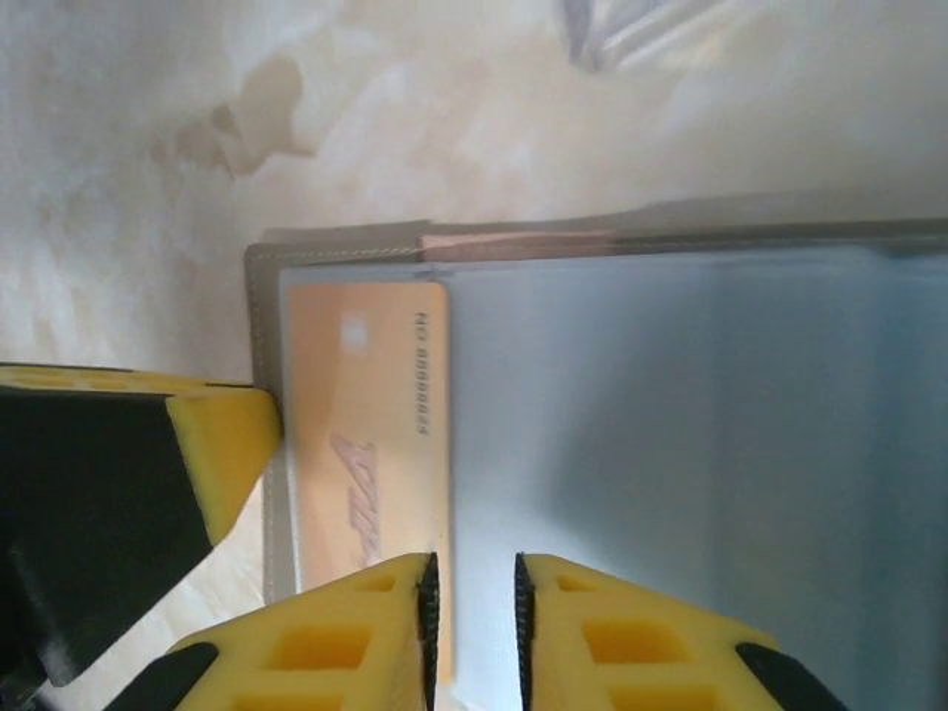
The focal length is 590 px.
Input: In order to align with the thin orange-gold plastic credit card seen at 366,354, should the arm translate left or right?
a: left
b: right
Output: a
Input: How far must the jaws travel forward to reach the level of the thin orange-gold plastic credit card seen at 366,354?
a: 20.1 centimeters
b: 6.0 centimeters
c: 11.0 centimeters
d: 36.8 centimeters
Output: b
